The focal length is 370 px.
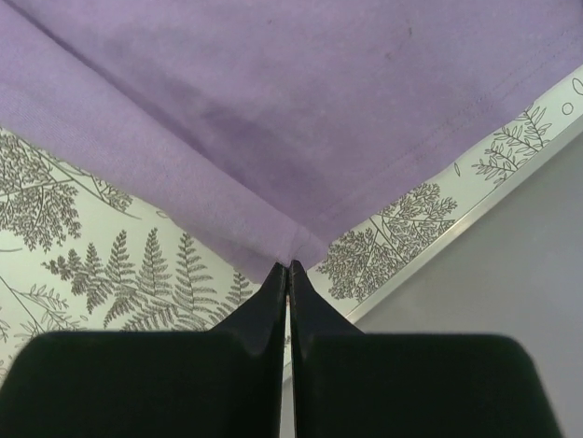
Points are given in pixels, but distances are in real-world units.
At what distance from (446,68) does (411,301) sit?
0.448 ft

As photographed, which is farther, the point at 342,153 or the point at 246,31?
the point at 342,153

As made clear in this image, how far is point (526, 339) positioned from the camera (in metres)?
0.169

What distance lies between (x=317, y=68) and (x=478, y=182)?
0.362 feet

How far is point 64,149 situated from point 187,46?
74mm

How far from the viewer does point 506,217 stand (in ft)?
0.708

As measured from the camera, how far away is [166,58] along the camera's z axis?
0.176 m

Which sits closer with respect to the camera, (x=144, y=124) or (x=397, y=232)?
(x=144, y=124)

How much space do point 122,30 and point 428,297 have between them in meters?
0.220

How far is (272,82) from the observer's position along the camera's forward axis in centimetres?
18.2

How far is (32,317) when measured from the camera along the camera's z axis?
0.223 m

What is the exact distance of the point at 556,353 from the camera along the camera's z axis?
0.157 metres

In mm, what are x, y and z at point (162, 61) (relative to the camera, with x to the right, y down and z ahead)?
(-62, -76, 176)

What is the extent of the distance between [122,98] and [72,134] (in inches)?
1.09

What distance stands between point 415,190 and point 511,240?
0.062m

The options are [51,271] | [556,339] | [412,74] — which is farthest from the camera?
[51,271]

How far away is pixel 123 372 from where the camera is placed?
31mm

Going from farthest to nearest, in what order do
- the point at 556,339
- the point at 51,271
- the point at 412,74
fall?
the point at 51,271
the point at 412,74
the point at 556,339

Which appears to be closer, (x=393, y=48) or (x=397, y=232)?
(x=393, y=48)

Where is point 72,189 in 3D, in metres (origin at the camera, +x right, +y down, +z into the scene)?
(-0.118, -0.016, 0.196)

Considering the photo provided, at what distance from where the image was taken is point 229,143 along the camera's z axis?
0.628ft

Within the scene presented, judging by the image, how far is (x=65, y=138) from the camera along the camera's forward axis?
0.537 feet

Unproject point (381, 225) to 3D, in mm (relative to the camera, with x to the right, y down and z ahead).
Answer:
(53, 4, 213)
